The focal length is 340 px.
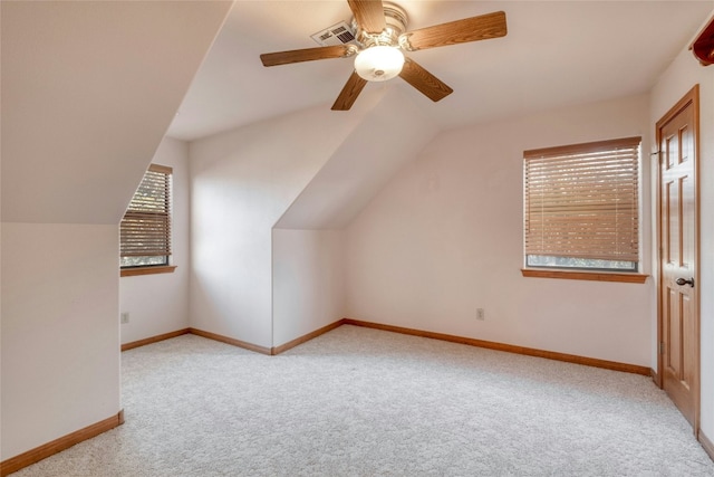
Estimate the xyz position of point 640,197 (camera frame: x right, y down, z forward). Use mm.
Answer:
(2401, -349, 2916)

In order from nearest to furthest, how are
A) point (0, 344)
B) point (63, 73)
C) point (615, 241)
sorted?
point (63, 73)
point (0, 344)
point (615, 241)

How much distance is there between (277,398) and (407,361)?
1.29 meters

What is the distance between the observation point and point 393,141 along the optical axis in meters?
3.47

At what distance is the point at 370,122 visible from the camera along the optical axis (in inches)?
119

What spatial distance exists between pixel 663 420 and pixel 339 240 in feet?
11.1

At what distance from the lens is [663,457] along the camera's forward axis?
1.87m

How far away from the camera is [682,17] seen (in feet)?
6.15

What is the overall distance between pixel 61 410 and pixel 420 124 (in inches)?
138

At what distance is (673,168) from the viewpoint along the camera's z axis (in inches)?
94.4

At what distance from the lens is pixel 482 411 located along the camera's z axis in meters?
2.35

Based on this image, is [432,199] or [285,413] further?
[432,199]

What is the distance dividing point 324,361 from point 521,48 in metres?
2.94

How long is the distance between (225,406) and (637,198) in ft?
12.1

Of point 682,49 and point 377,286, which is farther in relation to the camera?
point 377,286

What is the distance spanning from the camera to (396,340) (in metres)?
3.91

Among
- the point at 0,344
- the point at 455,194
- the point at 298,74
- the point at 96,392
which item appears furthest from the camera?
the point at 455,194

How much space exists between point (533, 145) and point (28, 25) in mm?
3571

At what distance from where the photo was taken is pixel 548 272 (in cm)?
327

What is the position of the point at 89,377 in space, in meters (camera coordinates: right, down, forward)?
(-1.60, 0.83, 2.07)

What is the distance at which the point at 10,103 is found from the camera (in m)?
1.37

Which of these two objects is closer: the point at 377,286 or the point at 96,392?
the point at 96,392

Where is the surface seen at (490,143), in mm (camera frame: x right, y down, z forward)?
(1378, -980, 3564)
